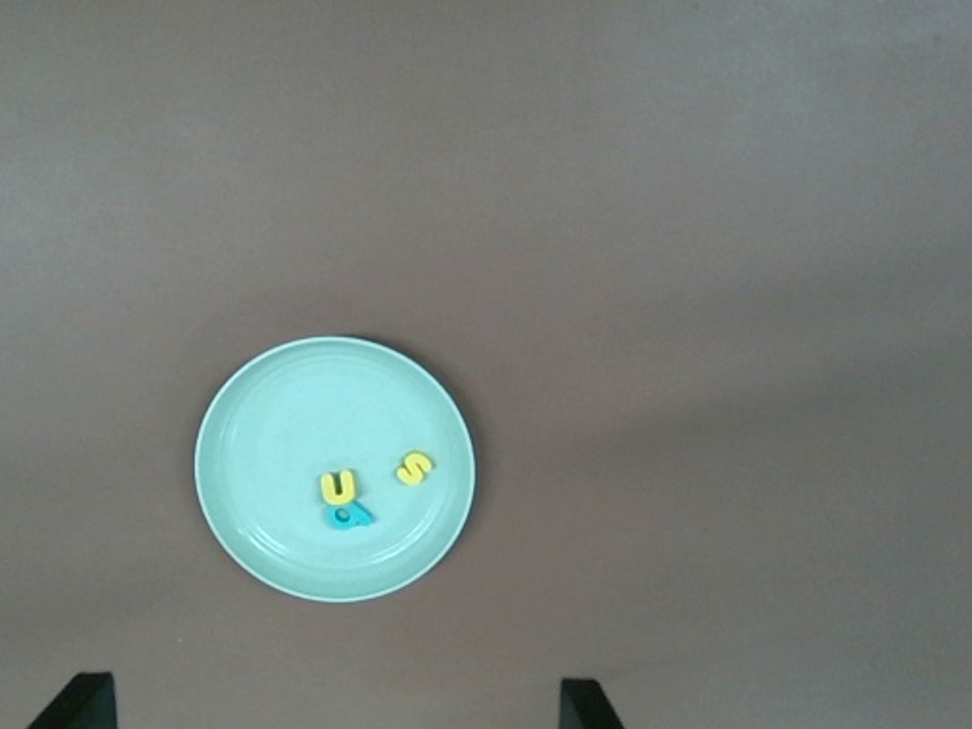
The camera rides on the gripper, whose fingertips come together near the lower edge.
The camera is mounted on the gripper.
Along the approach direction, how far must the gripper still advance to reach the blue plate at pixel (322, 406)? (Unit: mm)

383mm.

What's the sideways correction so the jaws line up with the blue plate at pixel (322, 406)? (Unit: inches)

Left: 1.5in.

